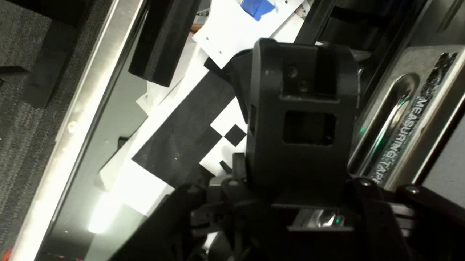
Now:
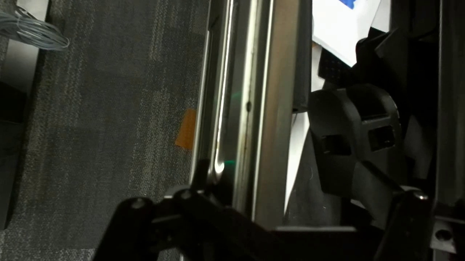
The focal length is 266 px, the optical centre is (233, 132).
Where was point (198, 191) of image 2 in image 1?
on the gripper
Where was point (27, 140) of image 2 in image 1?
[76, 42]
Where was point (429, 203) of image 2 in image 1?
on the gripper
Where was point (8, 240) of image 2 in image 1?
[45, 116]
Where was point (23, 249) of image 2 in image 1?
[53, 126]
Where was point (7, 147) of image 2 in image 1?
[61, 43]
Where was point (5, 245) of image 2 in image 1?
[42, 119]
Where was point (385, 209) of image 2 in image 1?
on the gripper
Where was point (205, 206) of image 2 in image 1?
on the gripper
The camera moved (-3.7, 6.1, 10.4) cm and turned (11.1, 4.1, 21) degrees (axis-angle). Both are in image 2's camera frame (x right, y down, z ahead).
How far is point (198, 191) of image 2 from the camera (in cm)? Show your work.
Same point in image 1: it moves with the camera, so can't triangulate
Depth ≈ 12.3 cm
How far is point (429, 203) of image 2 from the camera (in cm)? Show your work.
Same point in image 1: it moves with the camera, so can't triangulate
Depth ≈ 11.2 cm
